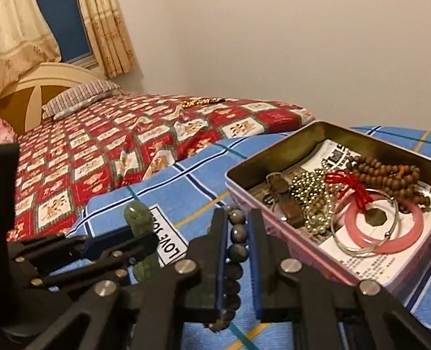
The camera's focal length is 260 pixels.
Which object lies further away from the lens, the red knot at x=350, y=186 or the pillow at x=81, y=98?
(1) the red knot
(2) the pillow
(2) the pillow
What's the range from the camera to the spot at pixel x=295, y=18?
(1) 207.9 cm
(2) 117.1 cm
(2) 117.1 cm
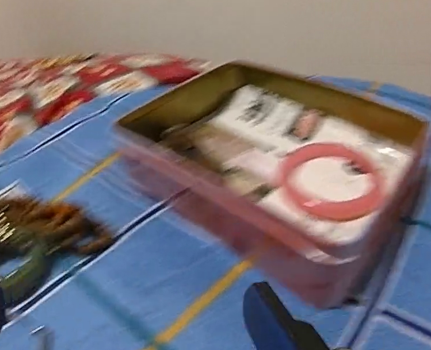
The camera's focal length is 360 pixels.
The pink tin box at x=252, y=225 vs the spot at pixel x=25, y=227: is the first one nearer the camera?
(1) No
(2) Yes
(2) Yes
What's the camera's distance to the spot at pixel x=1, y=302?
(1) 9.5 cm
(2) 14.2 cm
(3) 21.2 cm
(1) 9.5 cm
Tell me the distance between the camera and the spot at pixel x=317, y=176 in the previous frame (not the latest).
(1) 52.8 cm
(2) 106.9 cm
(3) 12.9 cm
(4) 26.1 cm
(4) 26.1 cm
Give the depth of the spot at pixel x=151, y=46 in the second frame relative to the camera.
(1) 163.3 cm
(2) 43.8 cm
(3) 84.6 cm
(1) 163.3 cm
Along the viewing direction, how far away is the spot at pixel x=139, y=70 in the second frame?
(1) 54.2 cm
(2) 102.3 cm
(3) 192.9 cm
(1) 54.2 cm
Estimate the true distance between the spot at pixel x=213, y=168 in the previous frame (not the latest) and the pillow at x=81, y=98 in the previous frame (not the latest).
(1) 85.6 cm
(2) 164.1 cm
(2) 164.1 cm
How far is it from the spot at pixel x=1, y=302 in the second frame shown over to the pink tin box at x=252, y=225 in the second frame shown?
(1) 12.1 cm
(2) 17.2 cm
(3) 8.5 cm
(1) 12.1 cm
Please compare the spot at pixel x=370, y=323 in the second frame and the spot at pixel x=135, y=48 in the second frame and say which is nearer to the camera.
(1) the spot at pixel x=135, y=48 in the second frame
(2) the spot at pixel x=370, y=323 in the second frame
(2) the spot at pixel x=370, y=323 in the second frame
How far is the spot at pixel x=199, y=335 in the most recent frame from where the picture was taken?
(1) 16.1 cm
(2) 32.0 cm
(1) 16.1 cm
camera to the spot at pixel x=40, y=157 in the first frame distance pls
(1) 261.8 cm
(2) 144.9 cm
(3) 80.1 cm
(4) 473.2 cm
(3) 80.1 cm
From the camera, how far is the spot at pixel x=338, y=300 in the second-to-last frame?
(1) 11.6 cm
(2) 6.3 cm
(2) 6.3 cm
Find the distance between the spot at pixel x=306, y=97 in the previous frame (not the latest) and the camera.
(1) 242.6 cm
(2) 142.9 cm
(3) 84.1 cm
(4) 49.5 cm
(2) 142.9 cm
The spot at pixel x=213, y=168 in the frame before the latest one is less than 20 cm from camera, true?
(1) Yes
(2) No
(2) No
